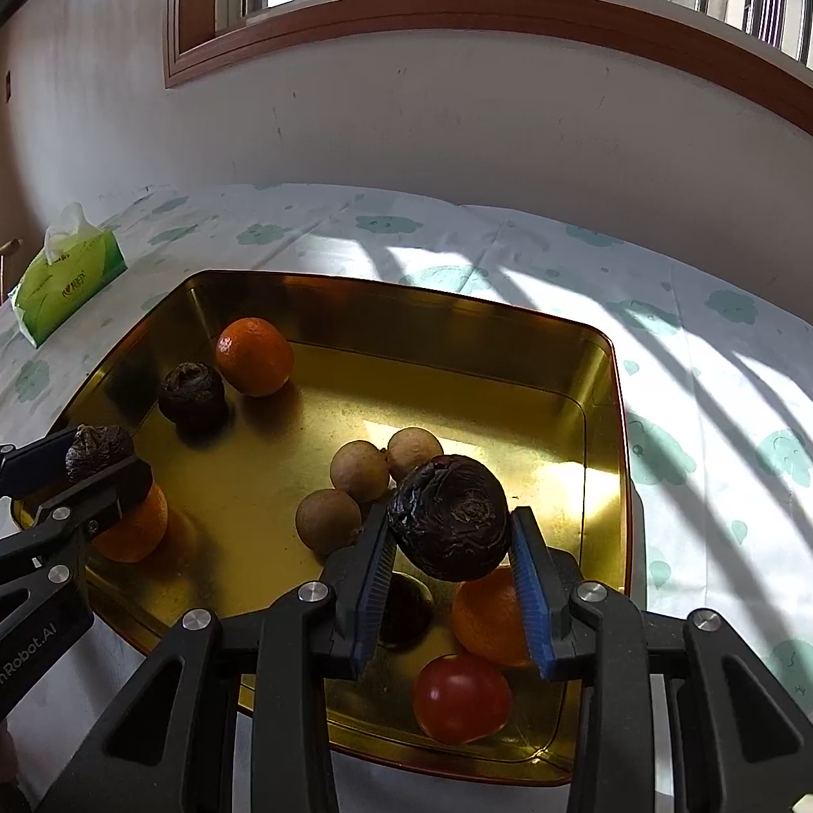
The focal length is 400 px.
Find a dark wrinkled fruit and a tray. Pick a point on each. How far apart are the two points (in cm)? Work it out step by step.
Dark wrinkled fruit: pixel (448, 511), depth ~ 10.7 cm
Tray: pixel (516, 389), depth ~ 20.7 cm
Gap in the image plane ~ 5.4 cm
Depth gap = 20.7 - 10.7 = 10.0 cm
Total distance = sqrt(gap in the image plane**2 + depth gap**2) = sqrt(5.4**2 + 10.0**2) = 11.4 cm
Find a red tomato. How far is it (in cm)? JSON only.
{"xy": [462, 698], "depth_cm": 9.2}
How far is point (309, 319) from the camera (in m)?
0.206
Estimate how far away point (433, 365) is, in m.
0.213
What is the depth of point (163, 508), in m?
0.135
